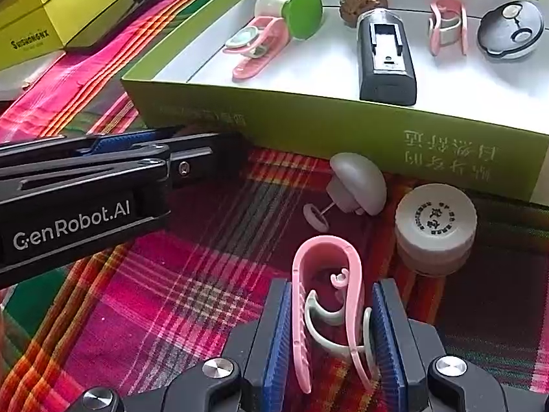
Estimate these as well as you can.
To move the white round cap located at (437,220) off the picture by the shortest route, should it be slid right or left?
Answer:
Right
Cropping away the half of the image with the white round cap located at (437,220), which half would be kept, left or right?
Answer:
Left
